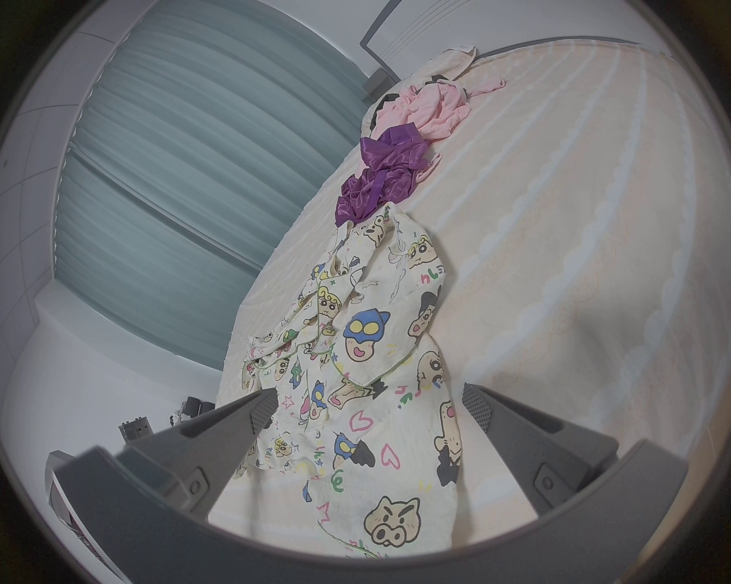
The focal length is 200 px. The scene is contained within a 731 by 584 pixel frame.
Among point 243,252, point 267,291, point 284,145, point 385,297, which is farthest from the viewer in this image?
point 243,252

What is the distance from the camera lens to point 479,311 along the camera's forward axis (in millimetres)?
149

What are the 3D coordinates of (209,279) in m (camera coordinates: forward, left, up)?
(1.432, 1.342, 0.114)

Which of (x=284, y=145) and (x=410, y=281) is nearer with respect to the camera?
(x=410, y=281)

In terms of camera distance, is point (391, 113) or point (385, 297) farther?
point (391, 113)

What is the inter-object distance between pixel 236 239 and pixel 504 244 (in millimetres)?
1691

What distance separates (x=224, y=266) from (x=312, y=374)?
1.63 meters

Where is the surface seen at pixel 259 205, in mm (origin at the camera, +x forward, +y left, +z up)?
(1287, 776, 646)

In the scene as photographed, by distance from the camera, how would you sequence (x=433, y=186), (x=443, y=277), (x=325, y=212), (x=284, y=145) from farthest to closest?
(x=284, y=145) > (x=325, y=212) > (x=433, y=186) > (x=443, y=277)

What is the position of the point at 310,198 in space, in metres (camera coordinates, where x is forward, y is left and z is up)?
(1.371, 0.406, 0.709)

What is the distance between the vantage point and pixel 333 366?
0.19 m

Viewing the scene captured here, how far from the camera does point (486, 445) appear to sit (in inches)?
3.80

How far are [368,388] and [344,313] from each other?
12.3cm

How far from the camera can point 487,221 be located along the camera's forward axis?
178 mm

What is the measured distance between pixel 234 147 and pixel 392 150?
138.6 cm

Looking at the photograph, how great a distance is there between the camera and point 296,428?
0.741ft

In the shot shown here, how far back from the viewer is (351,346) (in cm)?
17.6

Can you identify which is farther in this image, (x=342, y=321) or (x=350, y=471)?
(x=342, y=321)

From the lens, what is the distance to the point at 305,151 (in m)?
1.18

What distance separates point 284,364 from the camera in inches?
13.82

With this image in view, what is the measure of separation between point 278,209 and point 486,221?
1.50m

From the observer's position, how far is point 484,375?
0.401ft

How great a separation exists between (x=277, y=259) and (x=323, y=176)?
78.6cm
